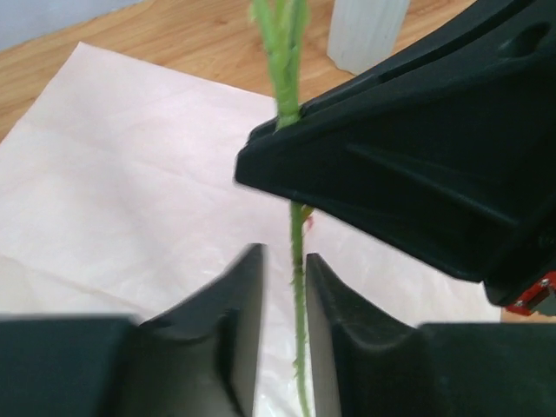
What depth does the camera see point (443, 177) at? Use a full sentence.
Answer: The distance between the lens and point (443, 177) is 99mm.
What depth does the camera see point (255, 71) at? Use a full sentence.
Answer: The distance between the lens and point (255, 71) is 472mm.
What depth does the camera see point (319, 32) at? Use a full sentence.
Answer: The distance between the lens and point (319, 32) is 503mm.
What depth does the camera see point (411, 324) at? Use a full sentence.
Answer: The distance between the lens and point (411, 324) is 345mm.
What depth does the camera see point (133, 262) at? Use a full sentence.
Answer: The distance between the lens and point (133, 262) is 365mm.
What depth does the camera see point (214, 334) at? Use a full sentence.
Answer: The distance between the lens and point (214, 334) is 69mm.
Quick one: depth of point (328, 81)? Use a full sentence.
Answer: In this image, the depth of point (328, 81) is roughly 468mm.
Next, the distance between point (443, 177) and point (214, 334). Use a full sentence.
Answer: distance from point (443, 177) to point (214, 334) is roughly 71mm
